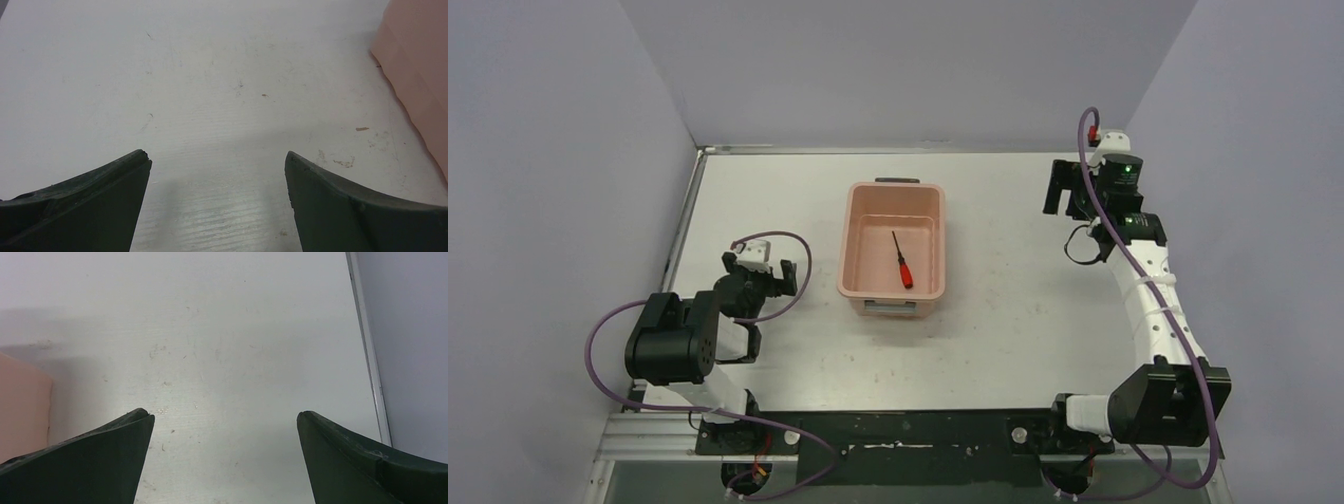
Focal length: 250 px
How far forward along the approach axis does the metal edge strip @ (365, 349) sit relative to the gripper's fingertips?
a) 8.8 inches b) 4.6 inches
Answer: a
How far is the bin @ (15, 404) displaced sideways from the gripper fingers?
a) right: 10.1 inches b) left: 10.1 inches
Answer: b
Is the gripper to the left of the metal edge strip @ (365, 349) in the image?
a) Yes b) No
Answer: a
